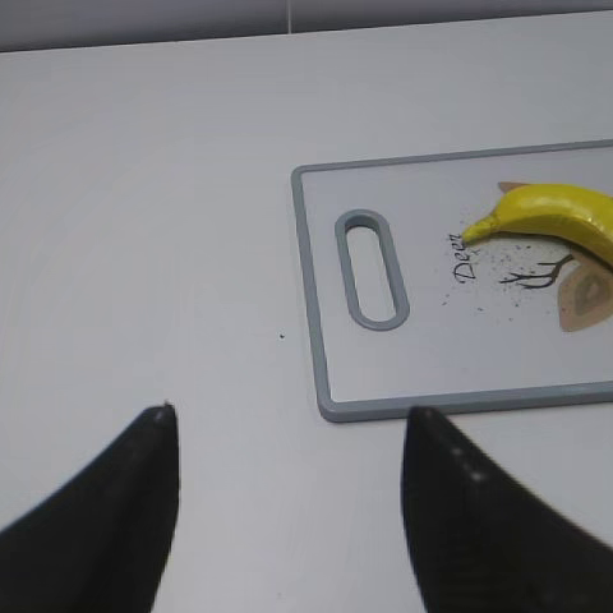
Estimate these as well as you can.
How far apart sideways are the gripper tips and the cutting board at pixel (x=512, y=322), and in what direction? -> Right 146 millimetres
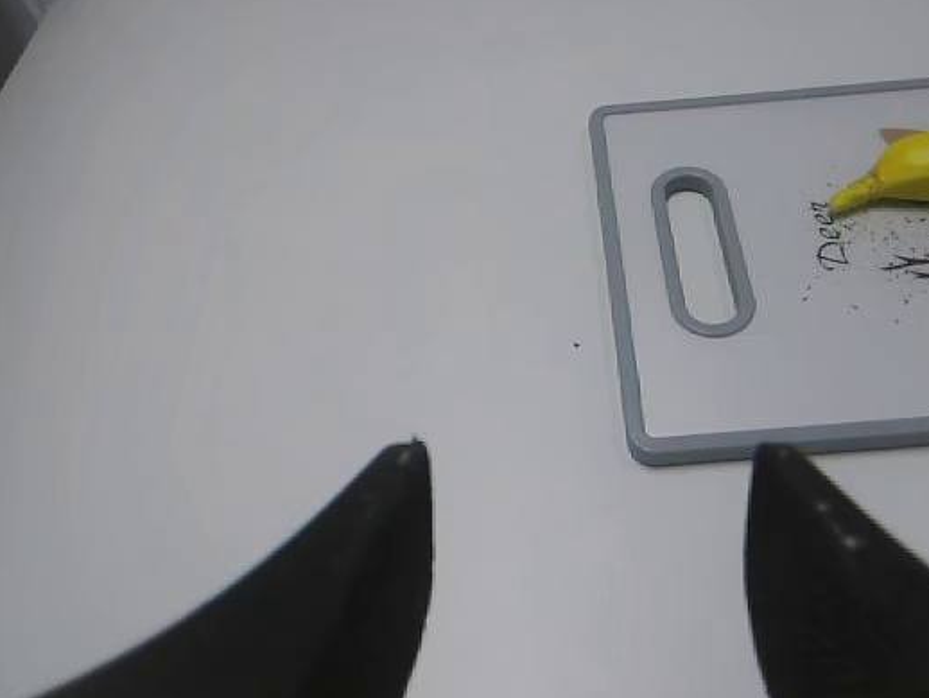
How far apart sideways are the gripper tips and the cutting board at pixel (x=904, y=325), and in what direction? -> Right 148 millimetres
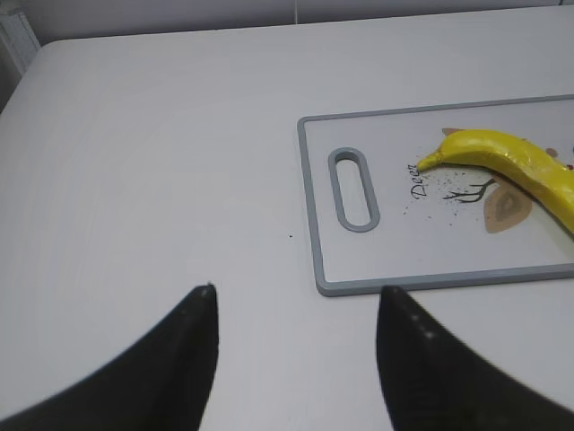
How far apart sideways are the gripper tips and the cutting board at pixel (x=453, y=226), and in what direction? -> Right 146 millimetres
